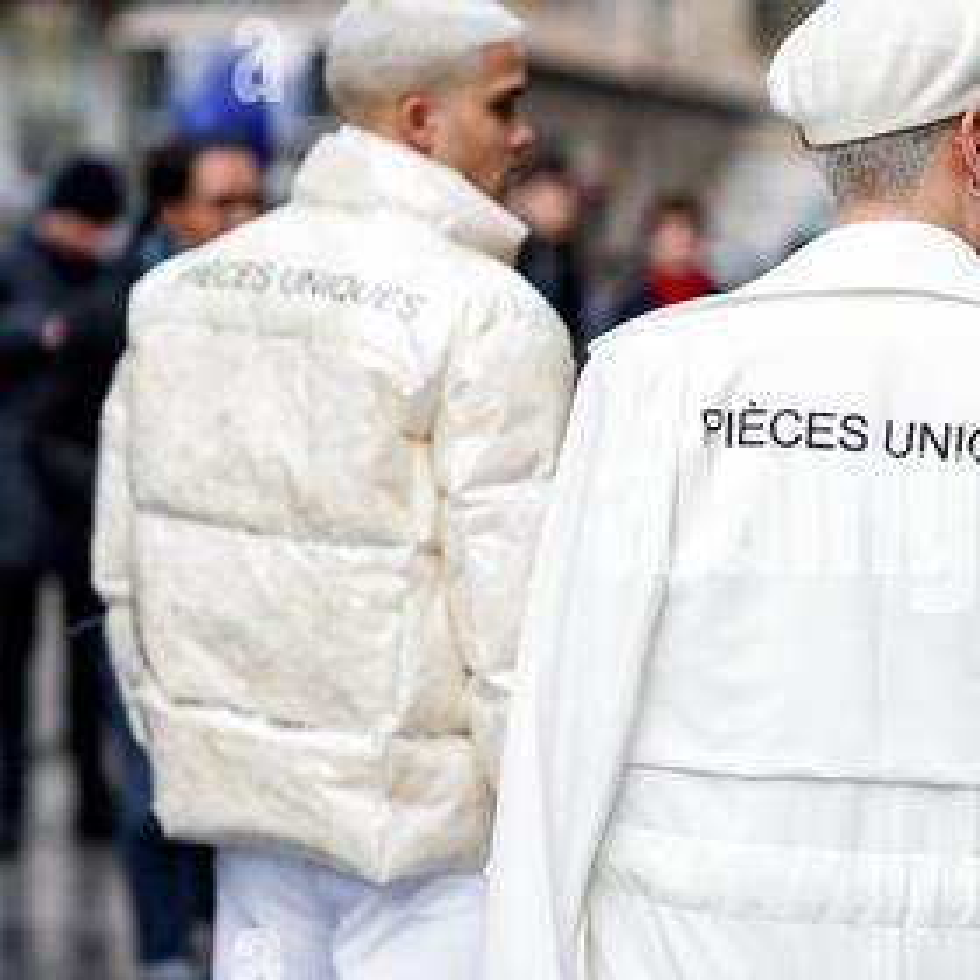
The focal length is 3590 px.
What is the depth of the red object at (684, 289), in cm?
1328.9
